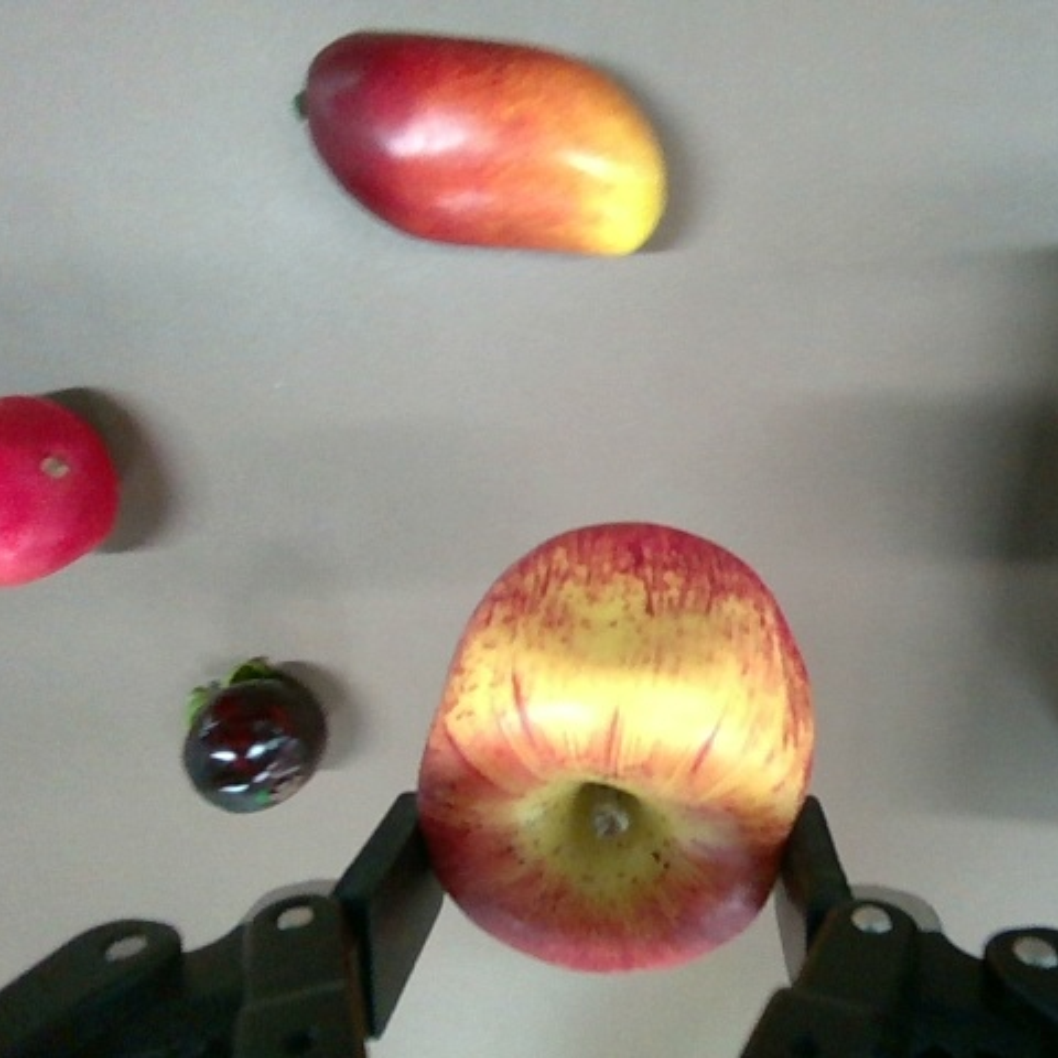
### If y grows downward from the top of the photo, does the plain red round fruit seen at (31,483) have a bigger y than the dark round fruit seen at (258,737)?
no

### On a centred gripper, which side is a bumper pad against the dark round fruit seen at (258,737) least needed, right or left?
right

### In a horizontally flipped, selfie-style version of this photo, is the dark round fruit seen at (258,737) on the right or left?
right

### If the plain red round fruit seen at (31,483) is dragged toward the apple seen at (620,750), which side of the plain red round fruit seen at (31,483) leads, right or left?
right

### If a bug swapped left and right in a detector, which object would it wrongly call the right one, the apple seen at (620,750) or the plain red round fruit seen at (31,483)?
the plain red round fruit

